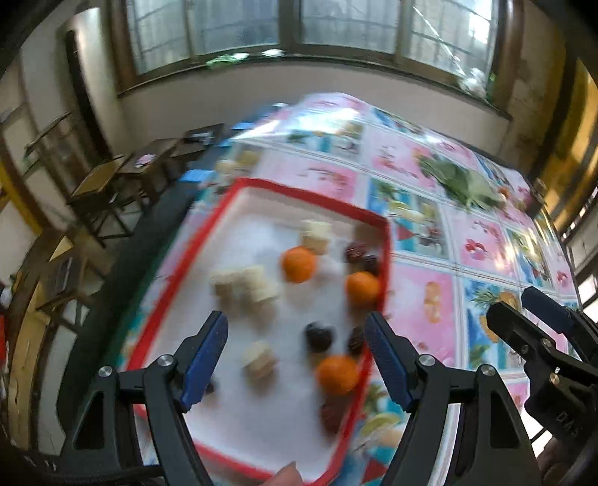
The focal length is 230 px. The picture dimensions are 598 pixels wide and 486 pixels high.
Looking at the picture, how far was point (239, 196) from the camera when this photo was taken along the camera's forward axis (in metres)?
0.287

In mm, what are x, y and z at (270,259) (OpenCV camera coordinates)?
(-29, 7, 247)

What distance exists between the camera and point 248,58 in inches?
35.40

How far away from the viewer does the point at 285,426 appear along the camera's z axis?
154 mm

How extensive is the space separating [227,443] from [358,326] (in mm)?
166

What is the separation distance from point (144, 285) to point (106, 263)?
4.489 ft

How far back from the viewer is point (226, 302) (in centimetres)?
21.8

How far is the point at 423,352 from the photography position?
0.628ft

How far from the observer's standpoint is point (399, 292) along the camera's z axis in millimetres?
233

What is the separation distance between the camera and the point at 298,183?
31.3cm

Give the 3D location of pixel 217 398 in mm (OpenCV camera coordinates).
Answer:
(-69, 128, 165)

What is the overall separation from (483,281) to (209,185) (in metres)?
0.408

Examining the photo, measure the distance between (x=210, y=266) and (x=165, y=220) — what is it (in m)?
0.126

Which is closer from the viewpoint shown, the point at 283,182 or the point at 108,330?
the point at 108,330

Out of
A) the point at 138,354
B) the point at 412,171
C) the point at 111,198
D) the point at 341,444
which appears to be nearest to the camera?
the point at 341,444

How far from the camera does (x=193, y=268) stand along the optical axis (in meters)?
0.231

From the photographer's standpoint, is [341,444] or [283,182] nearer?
[341,444]

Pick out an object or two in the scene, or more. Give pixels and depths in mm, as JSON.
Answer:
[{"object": "red-rimmed tray", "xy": [385, 239], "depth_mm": 248}]
